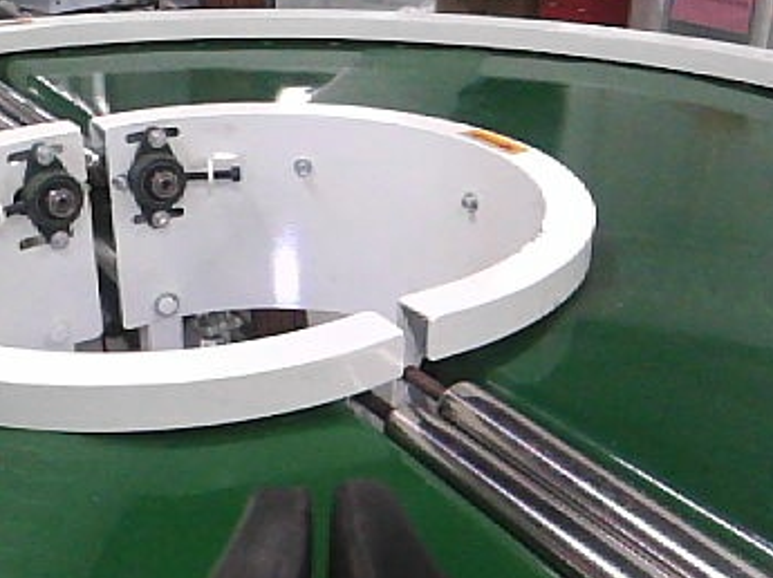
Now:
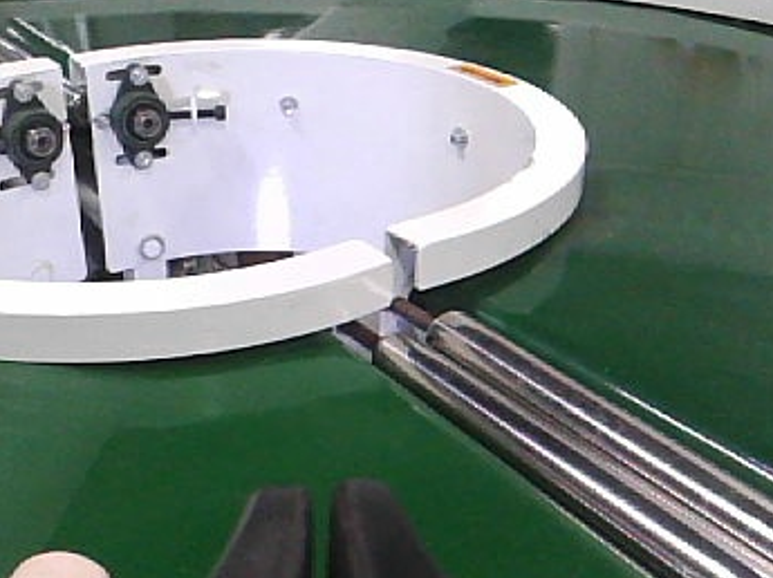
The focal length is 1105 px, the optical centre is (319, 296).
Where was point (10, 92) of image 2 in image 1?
[32, 155]
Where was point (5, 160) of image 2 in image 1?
[26, 220]
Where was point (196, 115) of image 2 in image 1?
[212, 176]
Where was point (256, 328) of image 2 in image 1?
[271, 399]
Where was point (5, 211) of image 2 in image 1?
[25, 270]
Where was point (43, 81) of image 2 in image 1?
[64, 144]
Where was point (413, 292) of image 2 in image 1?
[424, 362]
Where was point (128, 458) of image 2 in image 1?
[146, 529]
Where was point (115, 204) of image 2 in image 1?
[132, 262]
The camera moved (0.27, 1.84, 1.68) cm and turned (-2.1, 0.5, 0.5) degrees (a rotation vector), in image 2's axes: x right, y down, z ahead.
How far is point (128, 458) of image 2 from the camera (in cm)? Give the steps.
Same point in image 1: (146, 529)
Lens distortion: small
Corrected for the turn = (146, 529) rotated by (2.1, -0.5, -0.5) degrees = (139, 489)
Disparity in y = 489 - 458 = 31 px
Pixels from centre = 489 - 296 = 193 px
Depth = (focal length × move down - pixels from centre × move ahead) / disparity = (1105 × 1.84 - 193 × 1.68) / 31 = (2033.2 - 324.24) / 31 = 1708.96 / 31 = 55.1 cm
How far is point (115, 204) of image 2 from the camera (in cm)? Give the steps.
Same point in image 1: (132, 262)
Lens distortion: small
Corrected for the turn = (132, 262) rotated by (2.1, -0.5, -0.5) degrees = (121, 223)
Disparity in y = 223 - 204 = 19 px
Pixels from centre = 223 - 296 = -73 px
Depth = (focal length × move down - pixels from centre × move ahead) / disparity = (1105 × 1.84 - (-73) × 1.68) / 19 = (2033.2 - (-122.64)) / 19 = 2155.84 / 19 = 113.5 cm
